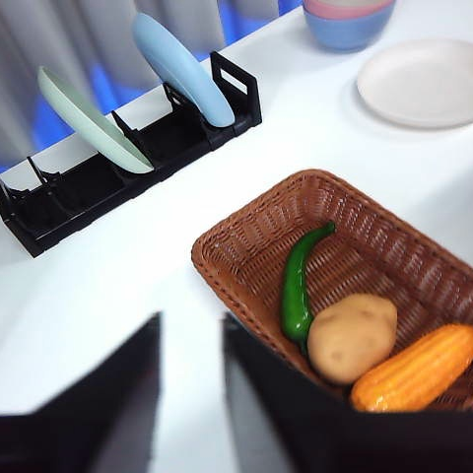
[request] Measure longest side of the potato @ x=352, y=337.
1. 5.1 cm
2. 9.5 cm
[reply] 2. 9.5 cm
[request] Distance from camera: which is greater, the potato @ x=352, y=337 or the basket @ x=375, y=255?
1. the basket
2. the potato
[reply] 1. the basket
